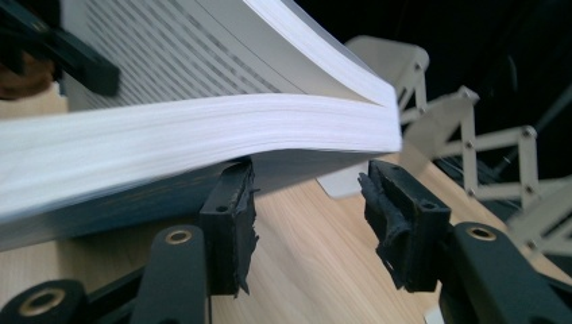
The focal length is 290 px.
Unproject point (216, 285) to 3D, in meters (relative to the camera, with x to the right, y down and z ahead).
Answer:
(-0.017, 0.031, 0.073)

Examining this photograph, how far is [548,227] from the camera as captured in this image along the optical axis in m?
0.293

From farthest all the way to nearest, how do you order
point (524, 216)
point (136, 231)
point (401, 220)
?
point (524, 216)
point (136, 231)
point (401, 220)

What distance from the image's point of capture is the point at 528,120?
163.9 centimetres

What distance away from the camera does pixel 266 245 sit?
0.294 metres

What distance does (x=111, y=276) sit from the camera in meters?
0.236

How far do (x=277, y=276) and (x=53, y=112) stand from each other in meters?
0.339

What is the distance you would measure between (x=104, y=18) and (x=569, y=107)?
2090 mm

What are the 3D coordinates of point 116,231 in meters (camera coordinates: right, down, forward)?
(-0.154, 0.063, 0.265)

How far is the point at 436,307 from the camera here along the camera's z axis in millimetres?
289

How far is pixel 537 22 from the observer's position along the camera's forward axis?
128.2 centimetres

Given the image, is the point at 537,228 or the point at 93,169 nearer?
the point at 93,169

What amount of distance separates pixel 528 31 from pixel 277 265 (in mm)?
1638

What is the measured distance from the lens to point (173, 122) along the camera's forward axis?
0.336 ft

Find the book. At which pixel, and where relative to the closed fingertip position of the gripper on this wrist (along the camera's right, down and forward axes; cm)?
(203,127), offset (-3.9, -1.9, -0.6)

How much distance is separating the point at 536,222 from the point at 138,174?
372 mm

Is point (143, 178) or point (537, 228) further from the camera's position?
point (537, 228)

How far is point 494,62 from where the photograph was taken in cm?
137.1
